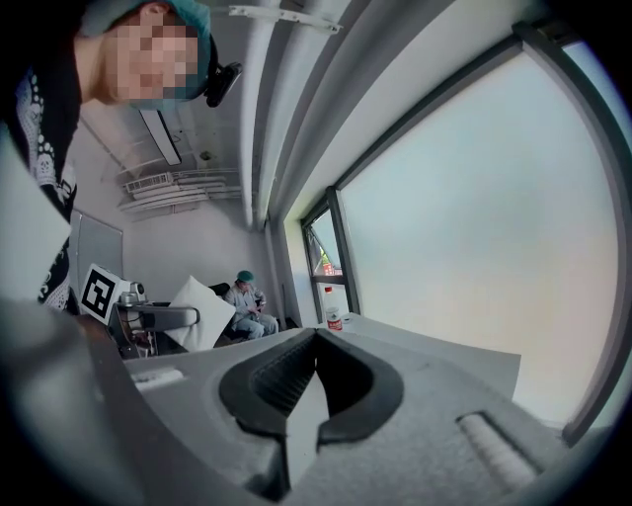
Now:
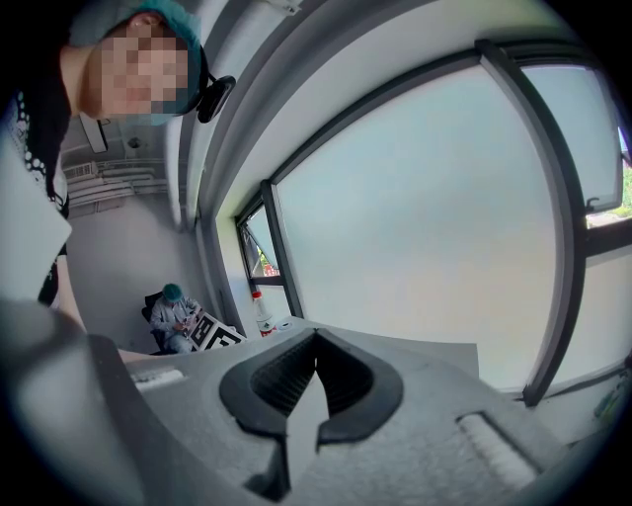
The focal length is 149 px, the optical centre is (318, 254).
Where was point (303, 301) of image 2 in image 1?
[361, 299]
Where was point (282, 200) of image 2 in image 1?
[346, 204]
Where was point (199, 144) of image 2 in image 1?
[270, 158]
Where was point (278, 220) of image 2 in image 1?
[343, 223]
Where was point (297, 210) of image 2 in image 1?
[361, 214]
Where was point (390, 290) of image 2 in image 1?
[449, 296]
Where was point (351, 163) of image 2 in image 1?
[412, 169]
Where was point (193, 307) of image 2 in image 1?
[259, 297]
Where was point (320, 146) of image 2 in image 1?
[380, 153]
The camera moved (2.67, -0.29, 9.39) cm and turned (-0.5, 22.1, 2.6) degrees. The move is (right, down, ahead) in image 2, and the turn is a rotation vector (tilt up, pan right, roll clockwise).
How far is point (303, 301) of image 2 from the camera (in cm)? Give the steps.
Match in image 1: (361, 299)
Lens distortion: small
With the camera's turn undone = (361, 299) rotated by (0.5, -22.1, -2.6) degrees = (304, 295)
Disparity in y = 295 − 301 = -6 px, too small to triangulate
Estimated depth ≈ 123.8 cm
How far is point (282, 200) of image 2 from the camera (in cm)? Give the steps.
Match in image 1: (346, 204)
Lens distortion: small
With the camera's turn undone = (346, 204) rotated by (0.5, -22.1, -2.6) degrees = (285, 202)
Disparity in x = 285 − 282 = 3 px, too small to triangulate
Estimated depth ≈ 120.7 cm
